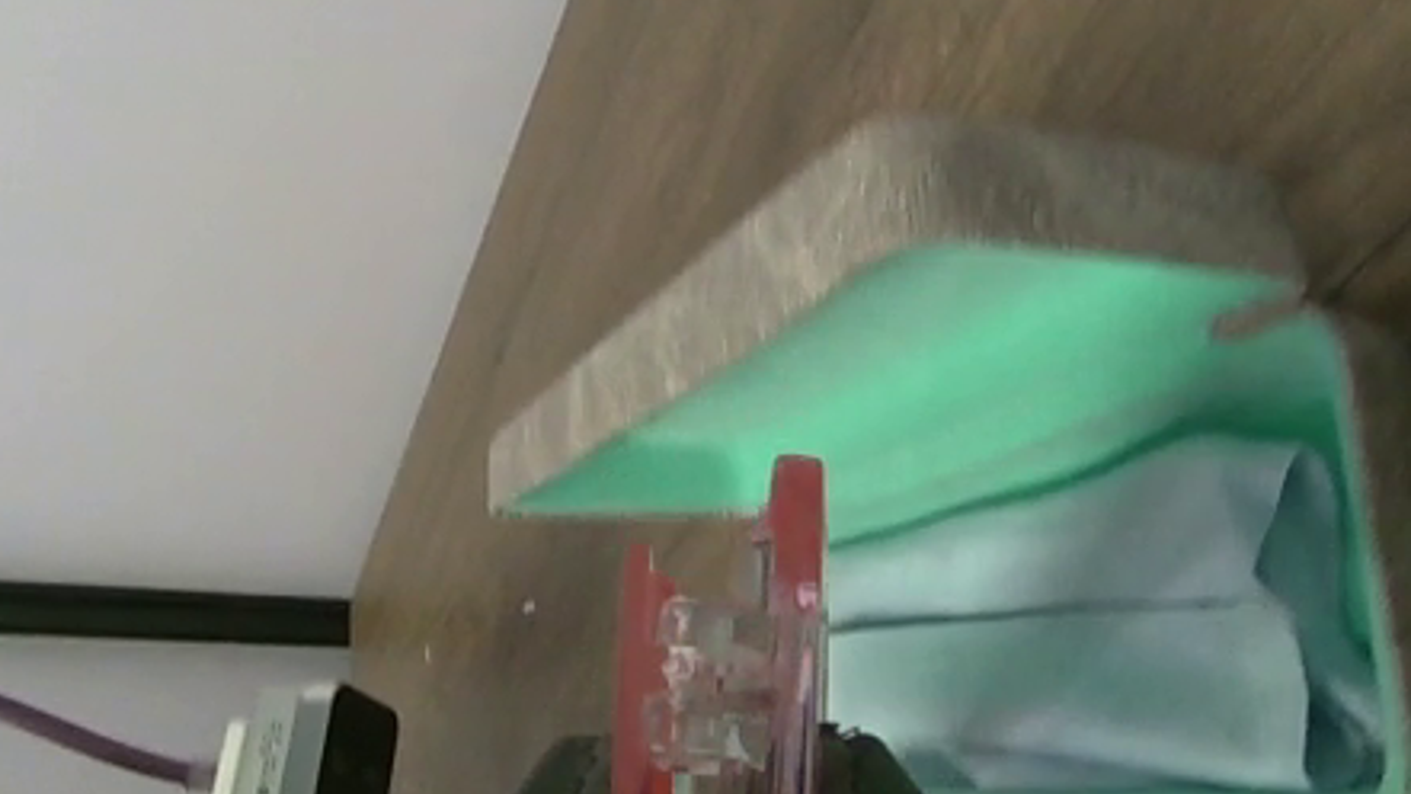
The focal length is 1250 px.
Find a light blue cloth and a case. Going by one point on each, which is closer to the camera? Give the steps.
Light blue cloth: at (1137, 622), depth ≈ 19.5 cm
Case: at (967, 315), depth ≈ 16.1 cm
Comparison: 16.1 < 19.5
Answer: case
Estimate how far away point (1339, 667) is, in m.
0.158
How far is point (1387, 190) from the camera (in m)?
0.171
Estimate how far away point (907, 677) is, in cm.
23.4
